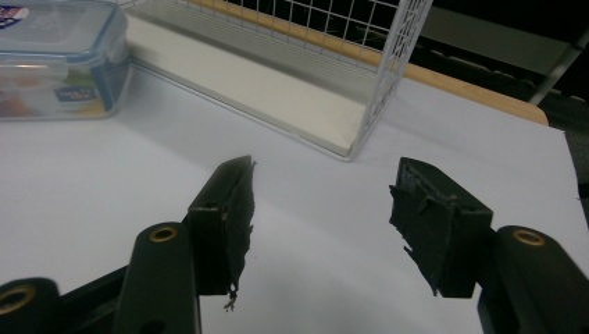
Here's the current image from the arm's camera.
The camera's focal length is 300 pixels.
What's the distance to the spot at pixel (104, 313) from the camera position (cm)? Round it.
About 6 centimetres
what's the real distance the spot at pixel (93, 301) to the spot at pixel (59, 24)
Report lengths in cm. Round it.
About 32 centimetres
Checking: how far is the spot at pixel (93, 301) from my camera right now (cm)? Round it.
About 6 centimetres
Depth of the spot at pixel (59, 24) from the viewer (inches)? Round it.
About 11 inches
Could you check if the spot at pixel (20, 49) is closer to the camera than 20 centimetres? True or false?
False
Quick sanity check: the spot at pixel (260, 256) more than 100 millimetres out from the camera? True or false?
True
